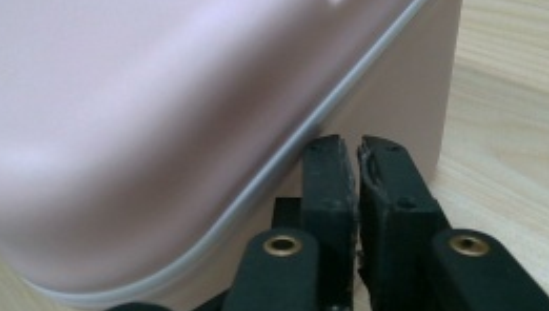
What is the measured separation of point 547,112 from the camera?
0.769 feet

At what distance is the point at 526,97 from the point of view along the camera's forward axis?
9.56 inches

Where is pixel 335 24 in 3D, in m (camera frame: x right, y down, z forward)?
(0.012, -0.026, 0.090)

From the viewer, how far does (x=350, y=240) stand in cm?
7.5

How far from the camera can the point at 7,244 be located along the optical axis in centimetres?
7.8

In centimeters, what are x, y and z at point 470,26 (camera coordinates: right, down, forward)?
(12.7, -8.4, 28.5)

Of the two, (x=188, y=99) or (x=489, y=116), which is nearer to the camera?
(x=188, y=99)

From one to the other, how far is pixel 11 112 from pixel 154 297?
0.039m

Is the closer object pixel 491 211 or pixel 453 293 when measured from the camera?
pixel 453 293

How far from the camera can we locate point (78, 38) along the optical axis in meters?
0.083

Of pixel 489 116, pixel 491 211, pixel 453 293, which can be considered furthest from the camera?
pixel 489 116

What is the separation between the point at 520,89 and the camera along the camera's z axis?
0.247 metres

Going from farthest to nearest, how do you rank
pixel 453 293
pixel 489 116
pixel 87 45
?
1. pixel 489 116
2. pixel 87 45
3. pixel 453 293

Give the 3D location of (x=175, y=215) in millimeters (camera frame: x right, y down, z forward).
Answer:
(-17, 10, 80)

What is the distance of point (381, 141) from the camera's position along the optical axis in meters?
0.097

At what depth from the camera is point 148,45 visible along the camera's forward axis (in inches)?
3.07

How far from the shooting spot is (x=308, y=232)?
0.076 metres

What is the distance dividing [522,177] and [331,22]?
0.566 ft

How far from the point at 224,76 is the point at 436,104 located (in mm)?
135

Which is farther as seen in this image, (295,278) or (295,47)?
(295,47)

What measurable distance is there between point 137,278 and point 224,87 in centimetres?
3.6

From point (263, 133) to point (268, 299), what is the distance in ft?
0.119

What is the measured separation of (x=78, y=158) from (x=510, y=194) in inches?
7.97
